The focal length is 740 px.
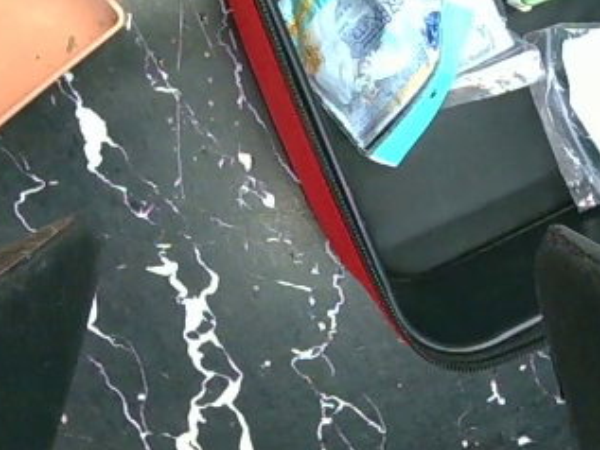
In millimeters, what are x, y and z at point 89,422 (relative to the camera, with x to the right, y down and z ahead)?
(-99, 92, 364)

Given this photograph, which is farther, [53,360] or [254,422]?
[254,422]

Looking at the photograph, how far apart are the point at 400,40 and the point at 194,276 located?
0.147 m

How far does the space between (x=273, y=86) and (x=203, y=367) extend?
151 millimetres

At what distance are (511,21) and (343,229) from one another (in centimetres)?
13.4

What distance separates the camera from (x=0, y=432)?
4.37 inches

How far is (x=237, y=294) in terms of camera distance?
1.181 ft

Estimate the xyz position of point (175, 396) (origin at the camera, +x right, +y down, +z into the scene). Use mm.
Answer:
(-60, 81, 369)

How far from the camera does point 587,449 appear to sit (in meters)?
0.122

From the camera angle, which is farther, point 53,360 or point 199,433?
point 199,433

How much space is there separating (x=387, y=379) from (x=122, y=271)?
5.66 inches

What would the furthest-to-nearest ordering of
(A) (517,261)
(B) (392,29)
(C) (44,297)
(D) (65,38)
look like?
(A) (517,261) > (D) (65,38) > (B) (392,29) > (C) (44,297)

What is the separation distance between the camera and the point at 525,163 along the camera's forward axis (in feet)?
1.176

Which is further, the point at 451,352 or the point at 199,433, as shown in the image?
the point at 199,433

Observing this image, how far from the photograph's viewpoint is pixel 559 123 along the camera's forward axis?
0.349m

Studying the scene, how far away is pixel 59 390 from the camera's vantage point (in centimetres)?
13.4

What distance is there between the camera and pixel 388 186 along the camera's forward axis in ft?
1.147

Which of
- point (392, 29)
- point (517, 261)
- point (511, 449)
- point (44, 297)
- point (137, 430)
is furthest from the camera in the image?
point (511, 449)

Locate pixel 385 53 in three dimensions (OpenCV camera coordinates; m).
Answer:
(0.034, -0.069, 0.292)

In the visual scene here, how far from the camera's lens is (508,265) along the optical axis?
1.124ft

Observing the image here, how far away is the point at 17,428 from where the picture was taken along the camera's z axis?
0.117 metres

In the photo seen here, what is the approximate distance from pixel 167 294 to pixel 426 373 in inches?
5.48

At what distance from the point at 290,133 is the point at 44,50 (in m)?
0.112
